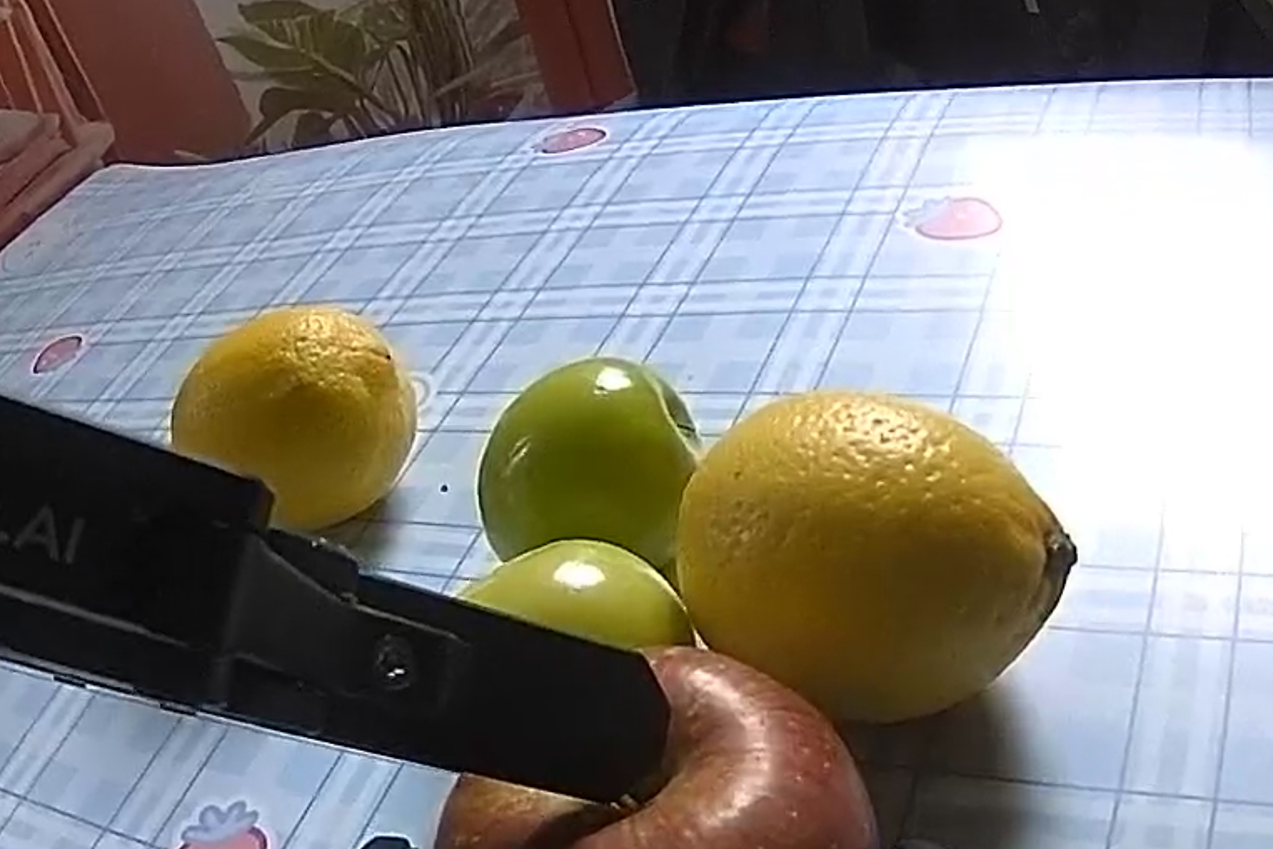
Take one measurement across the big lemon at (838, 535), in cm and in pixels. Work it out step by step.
Real span ≈ 5.5 cm
Edges: (705, 457), (1025, 645)
Span in the image = √((1025 - 705)² + (645 - 457)²) = 371 px
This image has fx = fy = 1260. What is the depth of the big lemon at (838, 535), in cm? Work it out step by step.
Depth = focal length · real span / span in the image = 1260 · 5.5 / 371 = 18.7 cm
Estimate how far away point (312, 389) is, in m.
0.26
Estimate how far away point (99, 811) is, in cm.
24.4
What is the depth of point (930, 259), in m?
0.31
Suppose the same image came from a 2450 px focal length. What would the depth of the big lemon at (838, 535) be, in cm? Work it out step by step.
Depth = focal length · real span / span in the image = 2450 · 5.5 / 371 = 36.3 cm
